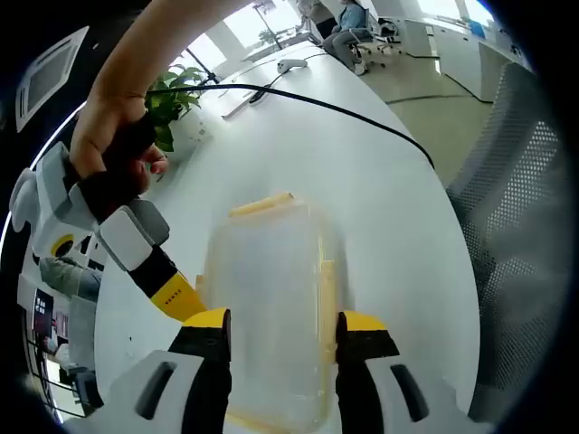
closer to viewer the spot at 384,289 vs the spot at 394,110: The spot at 384,289
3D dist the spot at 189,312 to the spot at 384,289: 15.9 cm
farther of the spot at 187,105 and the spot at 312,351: The spot at 187,105
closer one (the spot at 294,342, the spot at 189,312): The spot at 189,312
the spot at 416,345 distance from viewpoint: 11.1 cm
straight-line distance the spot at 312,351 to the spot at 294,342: 2.1 cm
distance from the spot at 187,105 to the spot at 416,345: 71.7 cm
